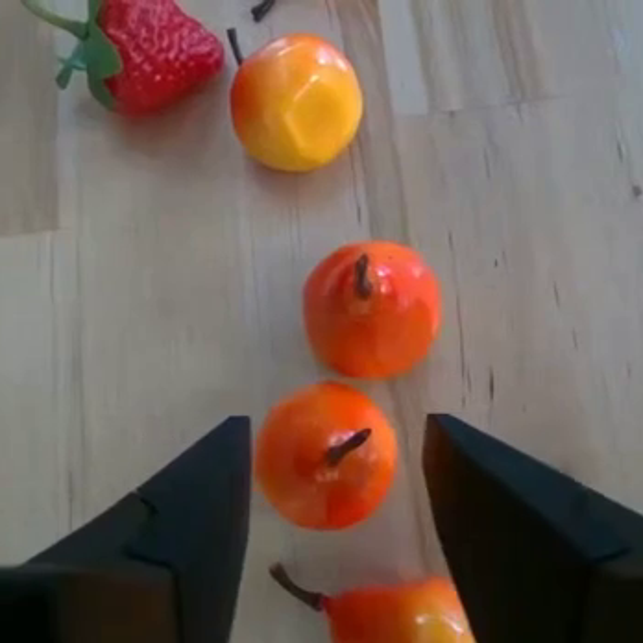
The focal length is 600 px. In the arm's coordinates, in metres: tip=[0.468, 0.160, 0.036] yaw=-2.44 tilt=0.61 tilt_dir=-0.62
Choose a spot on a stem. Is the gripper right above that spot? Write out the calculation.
Stem: at (313, 599)
Spot straight below the gripper: (354, 438)
Gap right in the picture ≈ -0.012 m
Gap up in the picture ≈ -0.036 m
Picture right, in the arm's axes = (cos(yaw), sin(yaw)) = (cos(-2.44), sin(-2.44)) = (-0.764, -0.645)
Picture up, in the arm's axes = (-sin(yaw), cos(yaw)) = (0.645, -0.764)
Move = gap right * picture right + gap up * picture up = -0.012 * (-0.764, -0.645) + (-0.036) * (0.645, -0.764) = (-0.014, 0.035) m
Goal = tip + move = (0.468, 0.160) + (-0.014, 0.035) = (0.454, 0.195) m
Length of the move = sqrt((-0.014)^2 + 0.035^2) = 0.038 m
Lined up (within 0.02 m)? 0.038 >= 0.02, so no
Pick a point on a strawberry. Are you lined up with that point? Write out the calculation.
Strawberry: at (145, 54)
Spot straight below the gripper: (354, 438)
Gap right in the picture ≈ -0.049 m
Gap up in the picture ≈ 0.091 m
Picture right, in the arm's axes = (cos(yaw), sin(yaw)) = (cos(-2.44), sin(-2.44)) = (-0.764, -0.645)
Picture up, in the arm's axes = (-sin(yaw), cos(yaw)) = (0.645, -0.764)
Move = gap right * picture right + gap up * picture up = -0.049 * (-0.764, -0.645) + 0.091 * (0.645, -0.764) = (0.096, -0.038) m
Goal = tip + move = (0.468, 0.160) + (0.096, -0.038) = (0.564, 0.122) m
Length of the move = sqrt(0.096^2 + (-0.038)^2) = 0.103 m
Lined up (within 0.02 m)? 0.103 >= 0.02, so no
